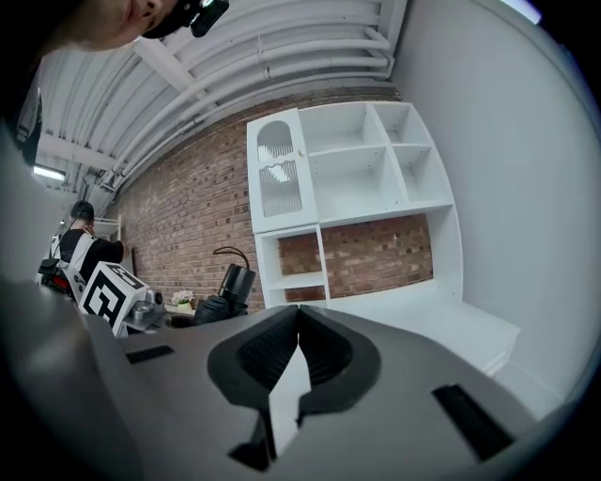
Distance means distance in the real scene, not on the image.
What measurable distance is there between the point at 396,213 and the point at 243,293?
0.72 metres

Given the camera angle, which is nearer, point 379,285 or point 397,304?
point 397,304

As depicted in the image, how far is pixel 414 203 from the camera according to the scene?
521mm

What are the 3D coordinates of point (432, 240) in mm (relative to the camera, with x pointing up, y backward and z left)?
(-14, -685, -800)

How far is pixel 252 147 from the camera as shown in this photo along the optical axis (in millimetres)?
643

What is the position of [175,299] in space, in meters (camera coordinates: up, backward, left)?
(-0.510, -0.897, 1.043)

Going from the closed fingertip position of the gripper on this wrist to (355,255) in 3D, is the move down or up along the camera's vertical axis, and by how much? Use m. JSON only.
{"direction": "down", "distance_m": 0.055}

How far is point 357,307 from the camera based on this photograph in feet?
2.44

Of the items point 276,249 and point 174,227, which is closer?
point 276,249

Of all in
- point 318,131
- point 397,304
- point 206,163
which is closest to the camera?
point 397,304

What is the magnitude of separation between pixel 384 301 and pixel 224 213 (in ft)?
4.06

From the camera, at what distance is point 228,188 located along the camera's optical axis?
1.01m

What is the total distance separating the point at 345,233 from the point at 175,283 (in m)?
1.58

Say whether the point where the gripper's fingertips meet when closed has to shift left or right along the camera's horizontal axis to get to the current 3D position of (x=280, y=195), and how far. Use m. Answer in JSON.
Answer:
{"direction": "left", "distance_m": 0.084}

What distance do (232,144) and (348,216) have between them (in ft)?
3.85

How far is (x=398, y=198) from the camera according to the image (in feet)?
1.86

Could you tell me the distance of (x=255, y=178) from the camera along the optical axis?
2.066 ft

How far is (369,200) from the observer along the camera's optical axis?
78.0 cm

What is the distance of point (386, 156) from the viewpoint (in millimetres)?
572

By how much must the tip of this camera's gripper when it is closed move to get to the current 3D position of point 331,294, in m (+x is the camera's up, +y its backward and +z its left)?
(-0.311, -0.760, -0.199)

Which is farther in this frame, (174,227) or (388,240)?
(174,227)

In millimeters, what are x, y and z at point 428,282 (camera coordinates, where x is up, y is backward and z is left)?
(-277, -687, -792)

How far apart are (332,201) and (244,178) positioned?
68.5 cm

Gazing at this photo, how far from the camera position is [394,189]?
0.58 metres

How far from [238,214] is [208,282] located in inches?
24.08

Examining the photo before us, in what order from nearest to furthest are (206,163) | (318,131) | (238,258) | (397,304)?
1. (397,304)
2. (318,131)
3. (238,258)
4. (206,163)

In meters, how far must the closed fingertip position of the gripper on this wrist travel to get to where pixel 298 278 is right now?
0.64
